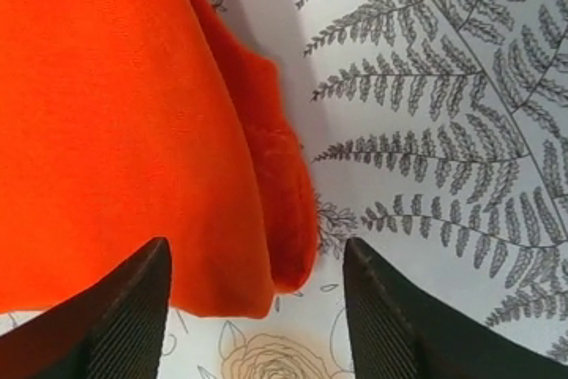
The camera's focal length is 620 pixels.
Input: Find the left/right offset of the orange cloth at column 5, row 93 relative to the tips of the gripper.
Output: About 7.4 centimetres to the left, I think.
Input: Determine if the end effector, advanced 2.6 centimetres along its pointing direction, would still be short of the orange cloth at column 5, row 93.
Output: Yes.
